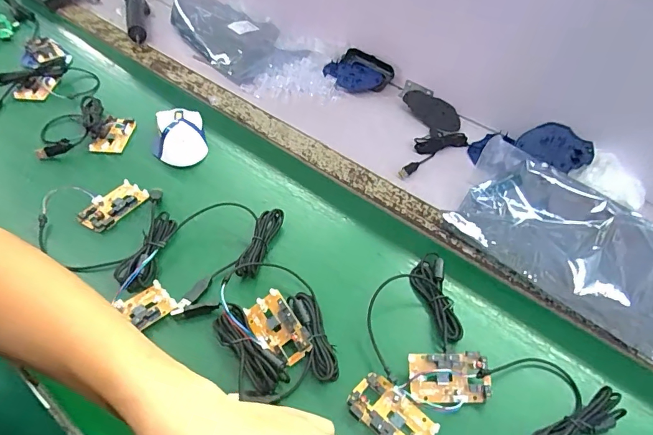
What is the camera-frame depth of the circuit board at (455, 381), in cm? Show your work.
Opposite edges: (409, 381), (491, 378)
Real span parallel to the image plane ≈ 7.7 cm
Apparent span = √((491 − 409)² + (381 − 378)²) = 82 px
Focal length ≈ 410 px
Depth = focal length × real span / apparent span = 410 × 7.7 / 82 = 38.5 cm
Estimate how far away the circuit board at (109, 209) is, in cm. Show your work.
Opposite edges: (84, 226), (138, 186)
Real span parallel to the image plane ≈ 8.4 cm
Apparent span = √((138 − 84)² + (226 − 186)²) = 67 px
Depth = focal length × real span / apparent span = 410 × 8.4 / 67 = 51.4 cm
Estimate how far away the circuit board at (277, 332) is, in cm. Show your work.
Opposite edges: (256, 299), (300, 360)
Real span parallel to the image plane ≈ 7.6 cm
Apparent span = √((300 − 256)² + (360 − 299)²) = 75 px
Depth = focal length × real span / apparent span = 410 × 7.6 / 75 = 41.5 cm
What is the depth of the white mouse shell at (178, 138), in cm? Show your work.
Opposite edges: (181, 108), (181, 167)
Real span parallel to the image plane ≈ 8.7 cm
Apparent span = 167 − 108 = 59 px
Depth = focal length × real span / apparent span = 410 × 8.7 / 59 = 60.5 cm
